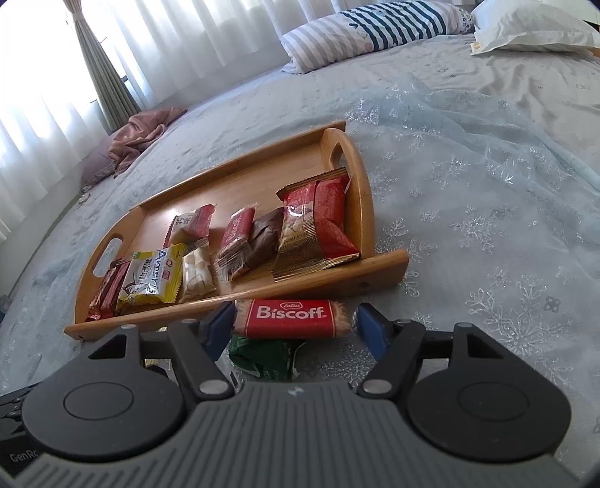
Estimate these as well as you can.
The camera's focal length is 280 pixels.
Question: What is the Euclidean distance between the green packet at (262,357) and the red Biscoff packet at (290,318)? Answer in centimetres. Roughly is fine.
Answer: 4 cm

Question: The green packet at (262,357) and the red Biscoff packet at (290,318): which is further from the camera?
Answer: the green packet

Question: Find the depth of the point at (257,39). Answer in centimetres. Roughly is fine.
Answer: 126 cm

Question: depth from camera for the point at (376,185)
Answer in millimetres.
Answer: 254 mm

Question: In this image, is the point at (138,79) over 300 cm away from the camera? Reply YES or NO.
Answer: NO

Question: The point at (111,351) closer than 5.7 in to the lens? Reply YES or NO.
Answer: YES

